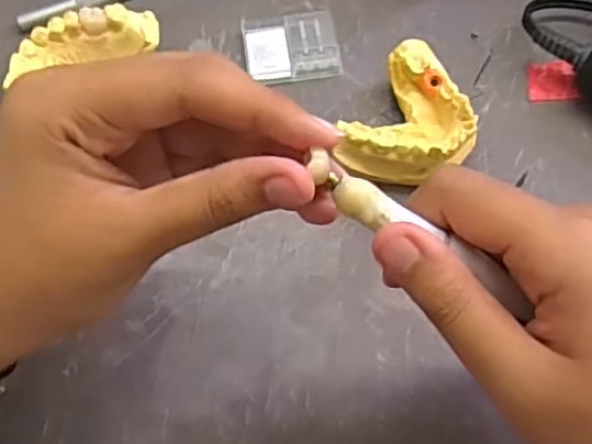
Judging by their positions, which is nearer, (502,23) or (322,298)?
(322,298)

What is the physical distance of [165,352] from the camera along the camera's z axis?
287 millimetres

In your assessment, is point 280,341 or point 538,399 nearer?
point 538,399

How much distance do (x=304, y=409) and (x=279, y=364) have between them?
20 millimetres

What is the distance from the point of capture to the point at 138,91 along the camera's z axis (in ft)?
0.629

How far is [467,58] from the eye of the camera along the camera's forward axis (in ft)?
1.108

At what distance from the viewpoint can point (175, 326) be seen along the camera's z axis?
0.292 m

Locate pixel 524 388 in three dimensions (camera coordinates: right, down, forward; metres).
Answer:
(0.059, 0.043, 0.184)

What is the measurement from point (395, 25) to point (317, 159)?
17.6cm

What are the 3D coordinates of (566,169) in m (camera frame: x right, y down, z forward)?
(0.119, -0.023, 0.313)

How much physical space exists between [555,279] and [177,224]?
101mm

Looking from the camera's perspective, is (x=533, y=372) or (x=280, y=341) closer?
(x=533, y=372)

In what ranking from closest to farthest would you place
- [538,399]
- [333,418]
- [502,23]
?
1. [538,399]
2. [333,418]
3. [502,23]

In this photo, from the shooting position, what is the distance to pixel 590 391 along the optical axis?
0.584 feet

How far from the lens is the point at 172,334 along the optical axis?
29.0cm

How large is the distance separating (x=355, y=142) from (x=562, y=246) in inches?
5.16

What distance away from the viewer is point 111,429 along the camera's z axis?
0.274 m

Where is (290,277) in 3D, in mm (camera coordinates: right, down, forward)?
(-2, 23, 298)

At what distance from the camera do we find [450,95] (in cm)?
30.2

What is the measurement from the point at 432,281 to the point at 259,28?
0.200 meters

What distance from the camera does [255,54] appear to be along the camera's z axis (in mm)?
342

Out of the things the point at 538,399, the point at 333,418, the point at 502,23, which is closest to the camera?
the point at 538,399

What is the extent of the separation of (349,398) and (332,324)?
3.0 centimetres
